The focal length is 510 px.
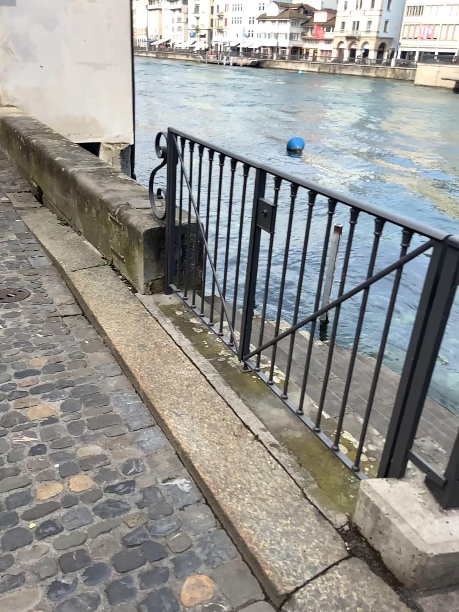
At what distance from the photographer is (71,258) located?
3967 millimetres

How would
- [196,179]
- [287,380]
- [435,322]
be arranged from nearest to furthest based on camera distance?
[435,322]
[287,380]
[196,179]

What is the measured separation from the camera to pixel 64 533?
5.60ft

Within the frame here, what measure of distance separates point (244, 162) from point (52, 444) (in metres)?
1.44

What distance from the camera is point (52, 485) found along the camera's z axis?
1892 millimetres

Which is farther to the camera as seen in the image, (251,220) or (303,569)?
(251,220)

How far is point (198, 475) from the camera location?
1.96 m

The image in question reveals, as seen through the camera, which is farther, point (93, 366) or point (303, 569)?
point (93, 366)

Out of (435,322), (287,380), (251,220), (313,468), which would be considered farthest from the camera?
(287,380)

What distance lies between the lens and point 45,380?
2535 mm

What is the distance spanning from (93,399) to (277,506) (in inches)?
41.8

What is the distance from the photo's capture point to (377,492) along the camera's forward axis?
1642 millimetres

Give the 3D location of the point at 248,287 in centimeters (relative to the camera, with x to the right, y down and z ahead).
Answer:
(9, -6, 234)

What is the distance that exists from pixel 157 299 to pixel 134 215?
2.14 ft

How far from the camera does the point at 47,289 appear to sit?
3557mm

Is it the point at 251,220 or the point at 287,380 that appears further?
the point at 287,380

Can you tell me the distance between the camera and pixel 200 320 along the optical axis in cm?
302

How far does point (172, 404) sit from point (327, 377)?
95 centimetres

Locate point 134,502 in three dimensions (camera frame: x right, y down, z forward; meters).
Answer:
(-0.35, 0.74, 1.86)

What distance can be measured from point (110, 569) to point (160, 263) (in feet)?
6.29

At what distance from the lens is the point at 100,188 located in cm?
405

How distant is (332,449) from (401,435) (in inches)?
21.2

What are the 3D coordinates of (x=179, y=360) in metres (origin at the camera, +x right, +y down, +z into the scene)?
(-0.26, 0.32, 2.64)
